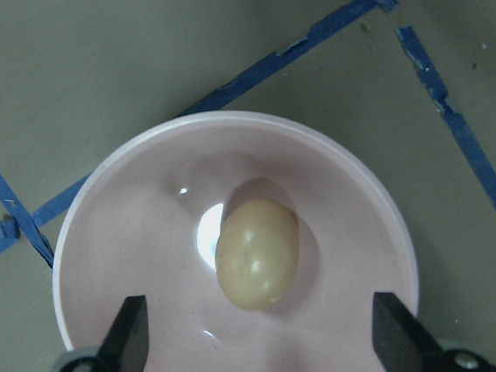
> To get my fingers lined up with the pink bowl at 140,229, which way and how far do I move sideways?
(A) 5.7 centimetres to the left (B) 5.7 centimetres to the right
(A) 5.7 centimetres to the left
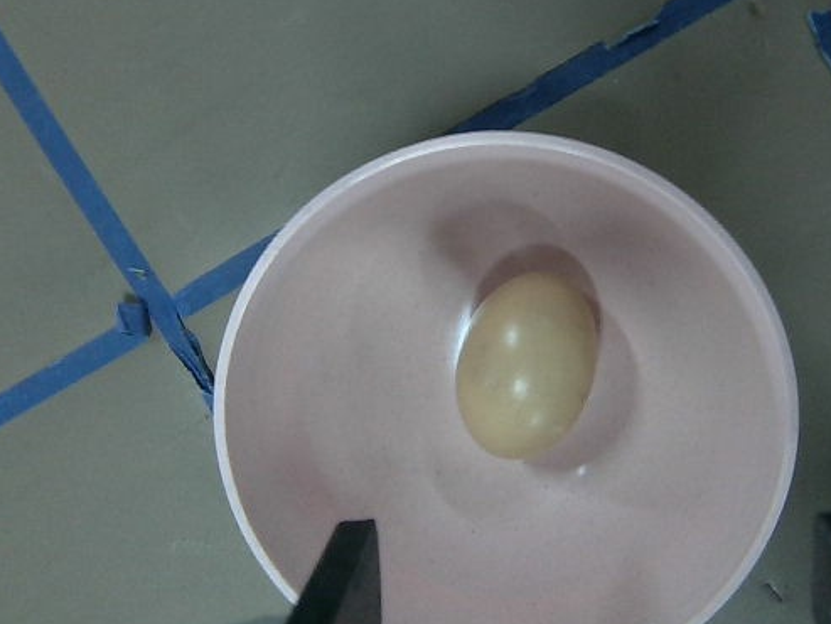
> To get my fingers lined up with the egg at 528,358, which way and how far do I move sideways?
1.3 centimetres to the left
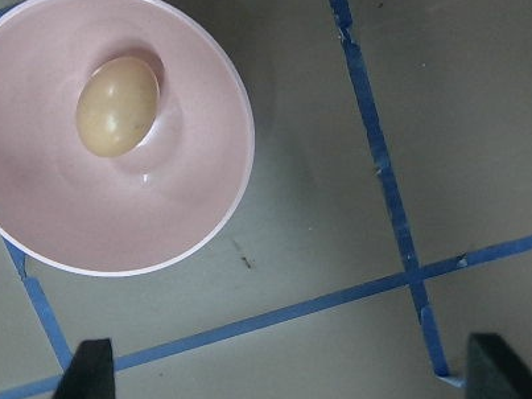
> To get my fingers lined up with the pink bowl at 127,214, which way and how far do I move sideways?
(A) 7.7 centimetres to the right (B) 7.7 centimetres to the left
(B) 7.7 centimetres to the left
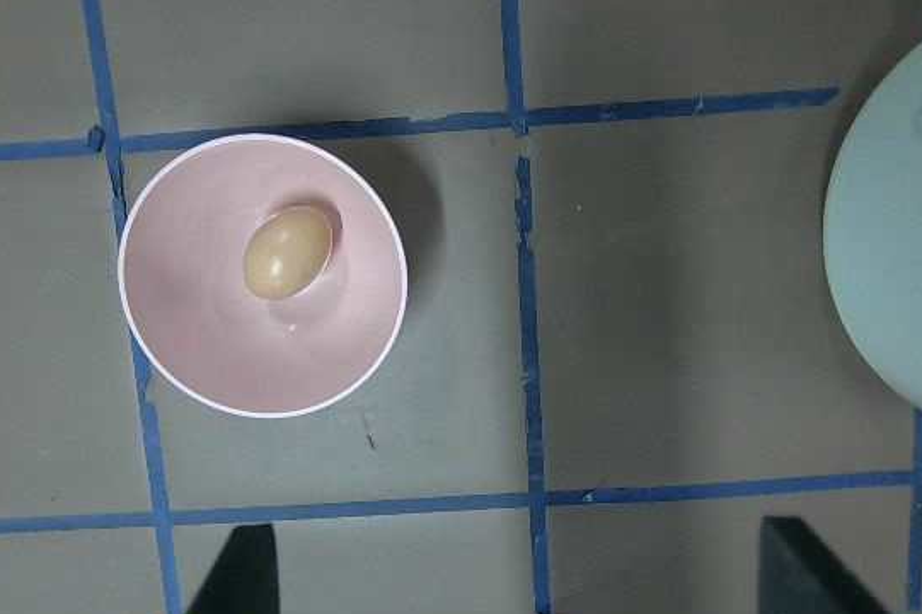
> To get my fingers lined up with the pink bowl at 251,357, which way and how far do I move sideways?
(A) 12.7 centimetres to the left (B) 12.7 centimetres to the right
(A) 12.7 centimetres to the left
